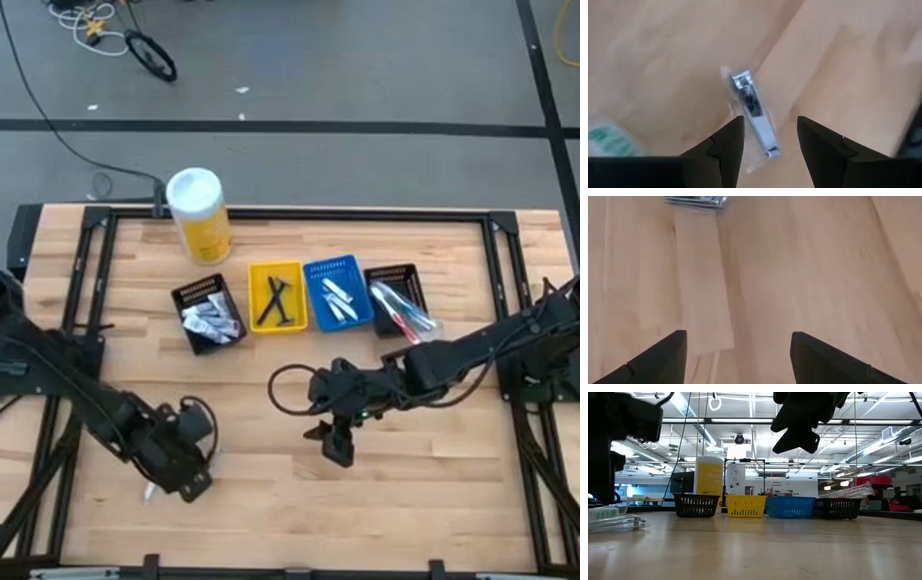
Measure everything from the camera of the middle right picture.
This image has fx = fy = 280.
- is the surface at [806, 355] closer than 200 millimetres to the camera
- yes
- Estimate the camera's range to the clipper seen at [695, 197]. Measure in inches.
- The camera is 11.4 inches from the clipper seen at [695, 197].
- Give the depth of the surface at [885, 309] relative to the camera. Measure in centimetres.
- Estimated at 22.2 centimetres.
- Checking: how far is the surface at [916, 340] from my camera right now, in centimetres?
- 21.1 centimetres or so.
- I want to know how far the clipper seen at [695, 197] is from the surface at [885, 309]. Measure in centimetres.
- Around 20.6 centimetres.
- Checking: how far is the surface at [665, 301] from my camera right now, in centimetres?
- I'd estimate 26.5 centimetres.
